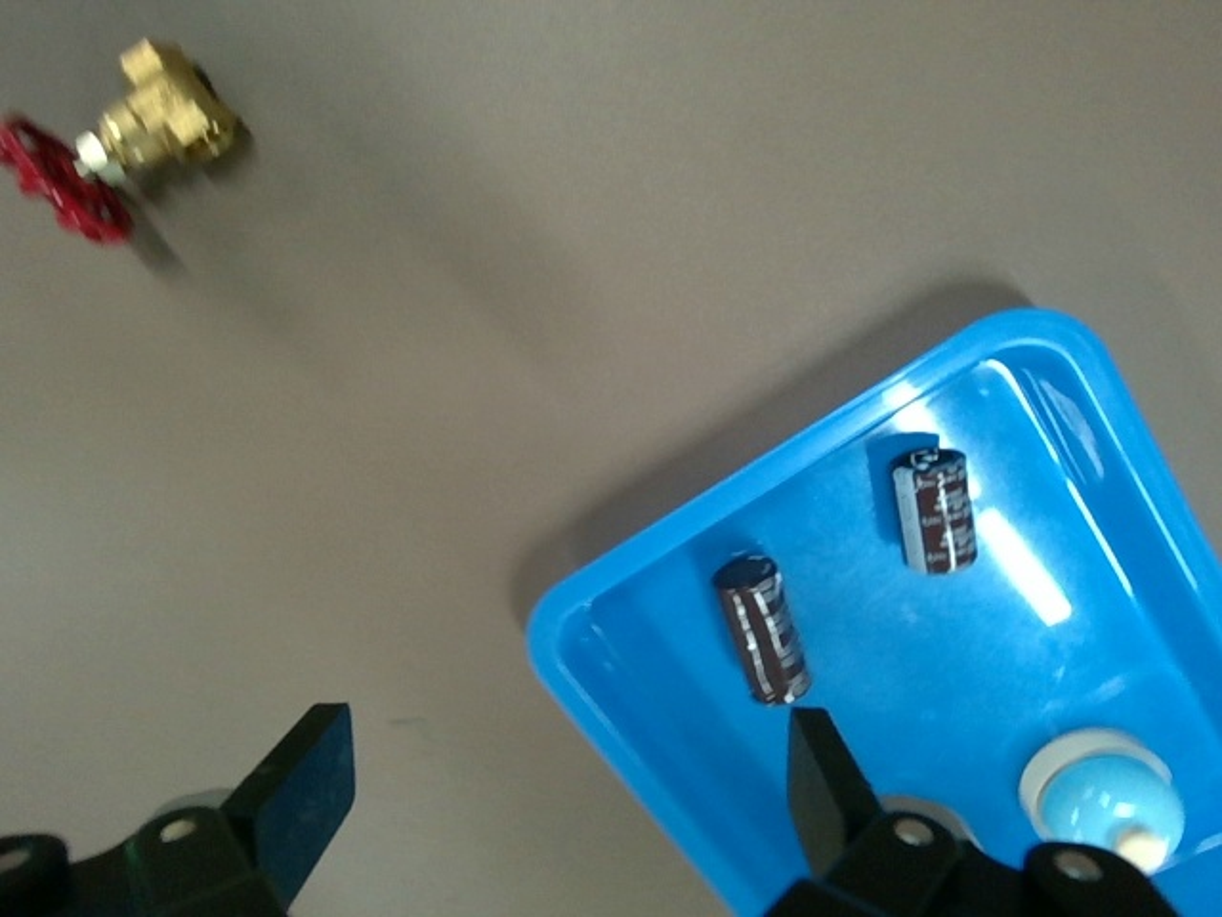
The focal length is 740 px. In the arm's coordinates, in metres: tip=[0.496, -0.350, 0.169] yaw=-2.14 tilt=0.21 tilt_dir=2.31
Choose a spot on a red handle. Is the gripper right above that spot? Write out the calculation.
Red handle: at (75, 190)
Going straight down, the gripper lands at: (614, 493)
Gap right in the picture ≈ -0.199 m
Gap up in the picture ≈ 0.133 m
Picture right, in the arm's axes = (cos(yaw), sin(yaw)) = (cos(-2.14), sin(-2.14)) = (-0.539, -0.842)
Picture up, in the arm's axes = (-sin(yaw), cos(yaw)) = (0.842, -0.539)
Move = gap right × picture right + gap up × picture up = -0.199 × (-0.539, -0.842) + 0.133 × (0.842, -0.539) = (0.219, 0.096) m
Goal = tip + move = (0.496, -0.350) + (0.219, 0.096) = (0.715, -0.254) m
Distance to move = √(0.219² + 0.096²) = 0.239 m
Lined up (within 0.02 m)? 0.239 ≥ 0.02, so no
